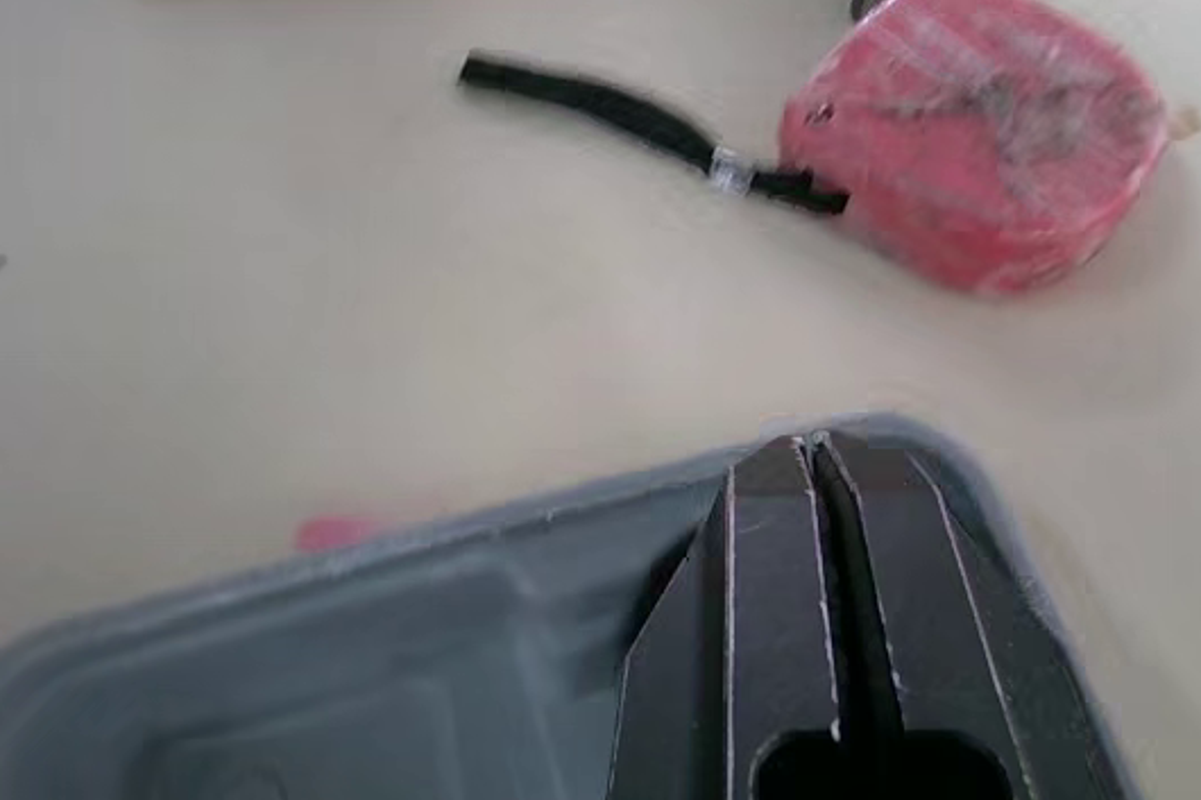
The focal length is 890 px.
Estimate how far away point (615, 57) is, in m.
0.162
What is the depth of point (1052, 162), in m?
0.137
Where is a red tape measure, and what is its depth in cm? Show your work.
Position in the image: (984, 96)
Edges: (857, 25), (1106, 239)
Apparent size = sqrt((1106 - 857)**2 + (239 - 25)**2) = 328 px
Real size ~ 5.5 cm
Distance from the camera = focal length * real size / apparent size = 890 * 5.5 / 328 = 14.9 cm
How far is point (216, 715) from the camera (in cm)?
10.0
